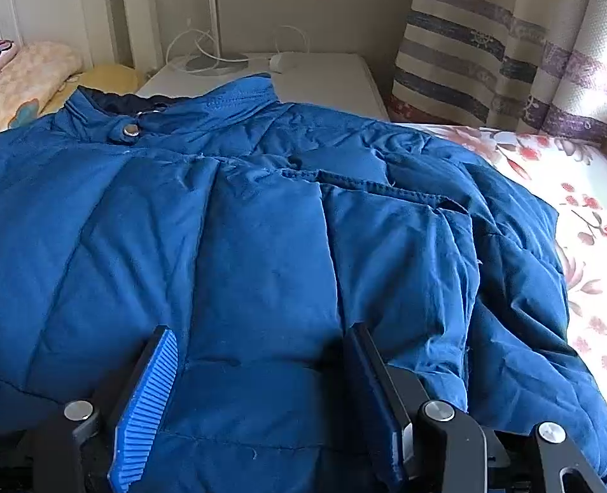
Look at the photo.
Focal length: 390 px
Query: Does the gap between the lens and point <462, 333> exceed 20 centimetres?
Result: no
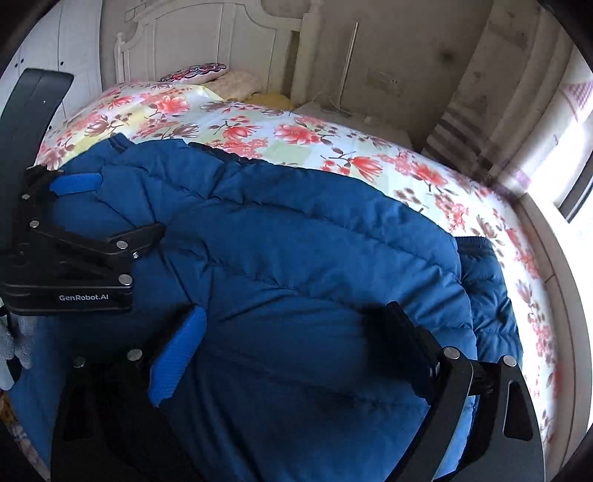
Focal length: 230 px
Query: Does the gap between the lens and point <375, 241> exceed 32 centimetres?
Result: no
